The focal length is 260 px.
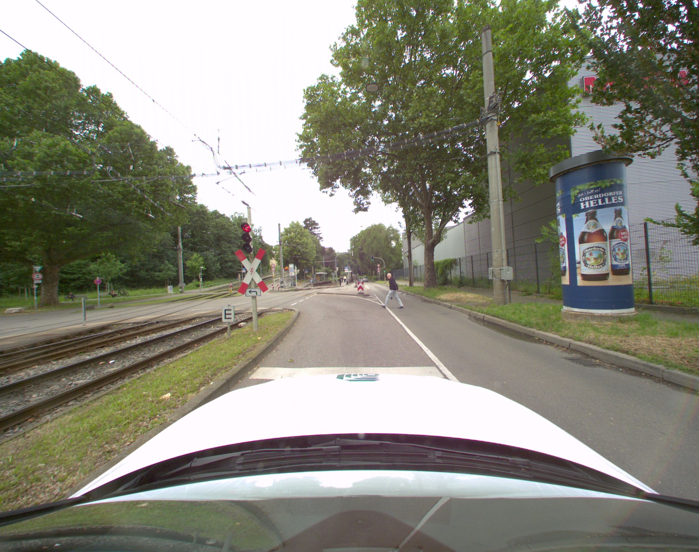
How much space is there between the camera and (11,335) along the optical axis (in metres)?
10.0

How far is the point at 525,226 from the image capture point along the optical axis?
18.4m

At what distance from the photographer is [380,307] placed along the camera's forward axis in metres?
12.9

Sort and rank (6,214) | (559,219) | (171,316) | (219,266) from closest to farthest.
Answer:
1. (559,219)
2. (171,316)
3. (6,214)
4. (219,266)

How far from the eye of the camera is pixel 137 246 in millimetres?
28868

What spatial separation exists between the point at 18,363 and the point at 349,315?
8.74 metres

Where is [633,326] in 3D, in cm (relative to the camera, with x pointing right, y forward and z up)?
(604, 567, -111)

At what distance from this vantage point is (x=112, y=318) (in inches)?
556

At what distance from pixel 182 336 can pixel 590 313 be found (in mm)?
11690

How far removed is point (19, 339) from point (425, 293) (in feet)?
61.3

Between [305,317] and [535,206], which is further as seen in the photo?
[535,206]

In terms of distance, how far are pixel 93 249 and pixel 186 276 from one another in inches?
1309

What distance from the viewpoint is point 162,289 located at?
5263 centimetres

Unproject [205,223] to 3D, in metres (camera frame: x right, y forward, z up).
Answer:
(-33.36, 58.80, 11.43)

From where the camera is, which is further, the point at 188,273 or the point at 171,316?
the point at 188,273

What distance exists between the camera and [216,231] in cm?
6531

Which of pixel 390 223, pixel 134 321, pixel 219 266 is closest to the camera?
pixel 134 321

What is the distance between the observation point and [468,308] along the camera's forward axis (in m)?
10.8

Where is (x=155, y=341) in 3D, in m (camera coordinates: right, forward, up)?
(-5.81, 7.63, -1.92)

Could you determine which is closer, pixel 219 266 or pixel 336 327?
pixel 336 327

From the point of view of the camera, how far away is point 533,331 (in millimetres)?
6610

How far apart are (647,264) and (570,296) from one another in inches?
146

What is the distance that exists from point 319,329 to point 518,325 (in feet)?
18.3
